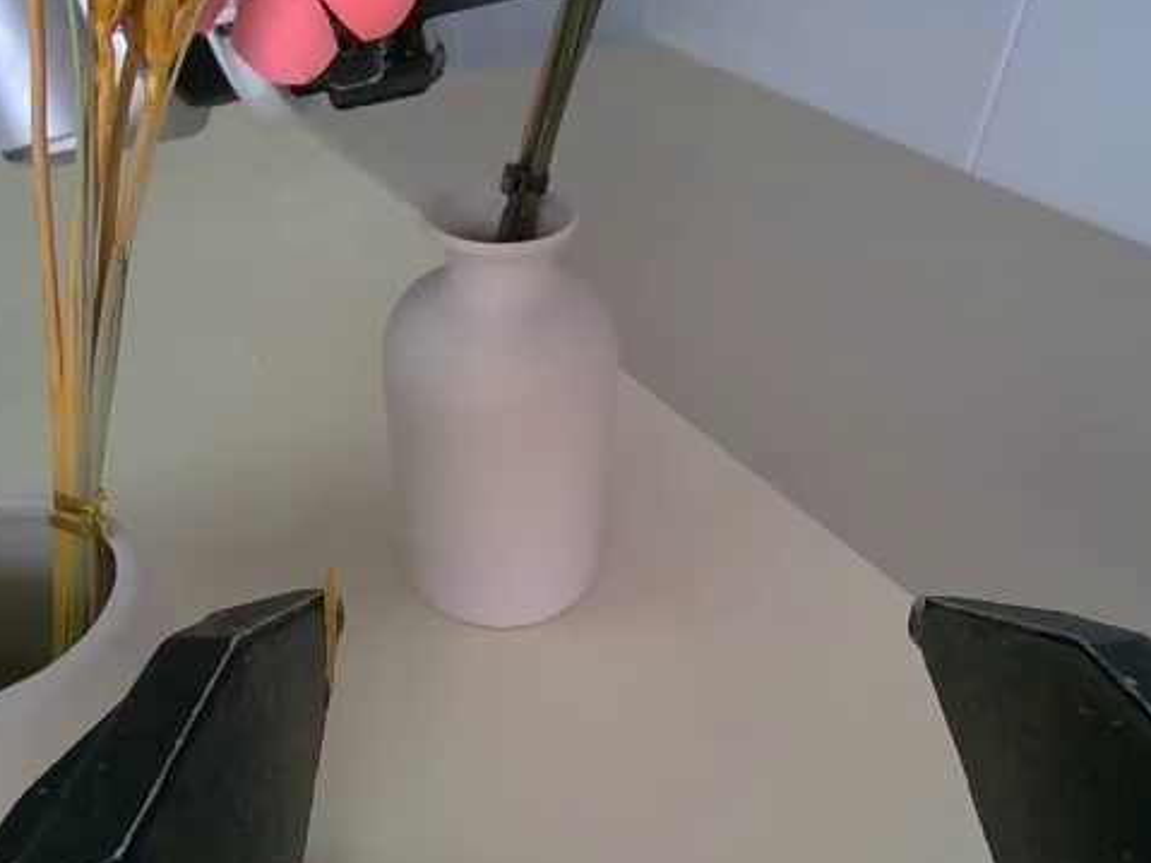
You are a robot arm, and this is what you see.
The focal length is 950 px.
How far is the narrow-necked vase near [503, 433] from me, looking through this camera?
~28.8 cm.
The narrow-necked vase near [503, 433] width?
~7.4 cm.
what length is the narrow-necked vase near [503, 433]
~14.1 cm.
